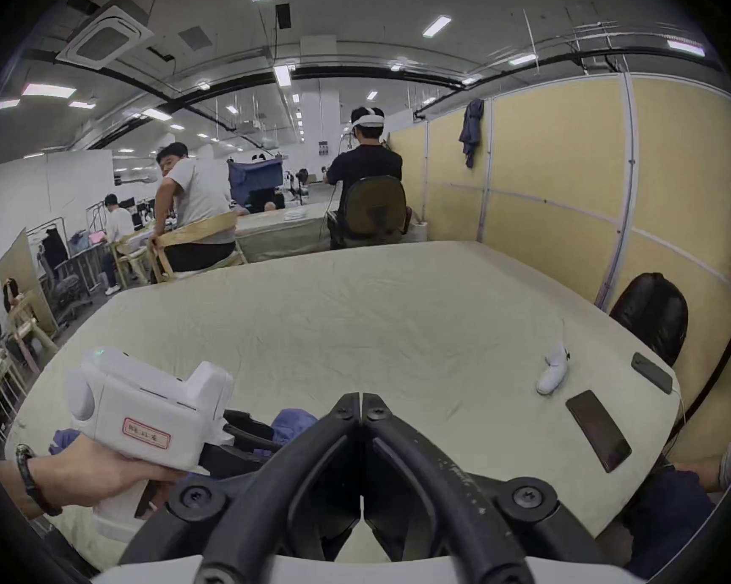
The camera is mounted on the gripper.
In camera coordinates, the spot at pixel 495,244 has a depth of 140.7 cm.
The depth of the spot at pixel 290,326 is 55.3 cm.
Depth-wise, the spot at pixel 450,350 exceeds the spot at pixel 211,375 by 26.4 cm.
From the spot at pixel 450,350 to the spot at pixel 495,244 it is 125.4 cm.
In the comparison between the spot at pixel 520,265 and the spot at pixel 396,355, the closer to the camera is the spot at pixel 396,355.
The spot at pixel 540,344 has a depth from the camera of 42.5 cm.
